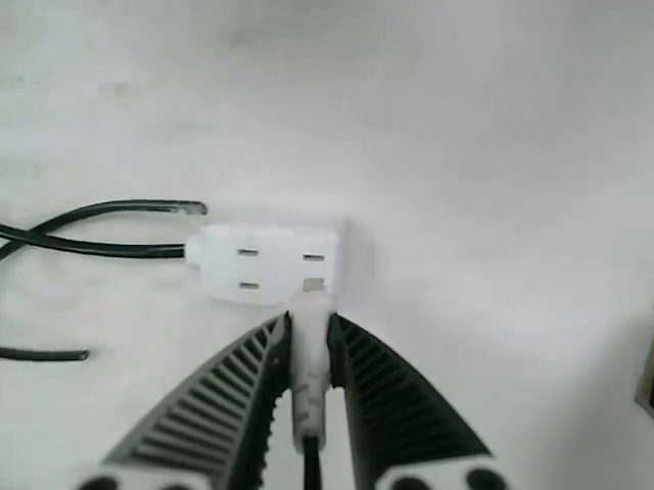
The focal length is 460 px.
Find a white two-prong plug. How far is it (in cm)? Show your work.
Pixel: (308, 351)
Edge pixels: (290, 364), (329, 364)
Apparent size = 329 − 290 = 39 px
Physical size ≈ 1.0 cm
Depth = focal length × physical size ÷ apparent size = 460 × 1.0 ÷ 39 = 11.8 cm
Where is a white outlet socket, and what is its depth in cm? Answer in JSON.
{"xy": [269, 262], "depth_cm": 16.3}
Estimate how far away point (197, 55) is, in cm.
15.5
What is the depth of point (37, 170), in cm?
17.6
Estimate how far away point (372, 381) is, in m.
0.103
